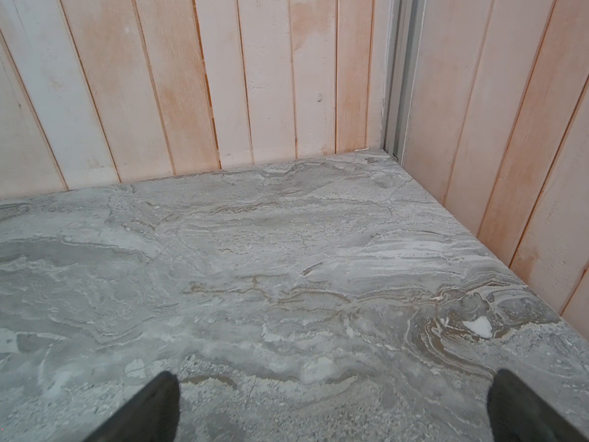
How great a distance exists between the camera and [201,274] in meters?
0.323

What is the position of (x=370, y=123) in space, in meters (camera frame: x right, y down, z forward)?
(0.126, -0.149, 0.508)

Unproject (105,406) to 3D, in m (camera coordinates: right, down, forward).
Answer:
(-0.118, 0.111, 0.232)

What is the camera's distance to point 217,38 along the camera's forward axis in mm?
415

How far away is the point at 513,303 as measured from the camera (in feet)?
0.858

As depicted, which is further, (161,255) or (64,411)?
(161,255)

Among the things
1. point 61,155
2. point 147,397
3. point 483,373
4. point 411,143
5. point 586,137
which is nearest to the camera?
point 147,397

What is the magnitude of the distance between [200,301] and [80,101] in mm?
301

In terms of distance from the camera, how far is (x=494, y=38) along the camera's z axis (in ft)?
1.032

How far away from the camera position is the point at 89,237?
1.258 ft

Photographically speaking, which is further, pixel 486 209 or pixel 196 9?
pixel 196 9

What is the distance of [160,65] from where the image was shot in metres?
0.421

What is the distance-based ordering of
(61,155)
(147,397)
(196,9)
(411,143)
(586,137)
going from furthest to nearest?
(411,143)
(61,155)
(196,9)
(586,137)
(147,397)

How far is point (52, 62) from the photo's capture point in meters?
0.407

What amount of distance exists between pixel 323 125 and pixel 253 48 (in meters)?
0.139

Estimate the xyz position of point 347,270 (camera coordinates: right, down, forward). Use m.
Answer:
(0.053, 0.044, 0.312)

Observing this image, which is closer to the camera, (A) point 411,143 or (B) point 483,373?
(B) point 483,373

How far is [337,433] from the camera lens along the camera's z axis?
7.90 inches

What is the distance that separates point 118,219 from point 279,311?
240 millimetres

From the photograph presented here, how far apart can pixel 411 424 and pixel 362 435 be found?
0.032m

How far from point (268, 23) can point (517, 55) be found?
0.296 metres

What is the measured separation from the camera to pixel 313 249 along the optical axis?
34.0 centimetres

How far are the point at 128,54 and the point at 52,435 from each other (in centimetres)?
36.5
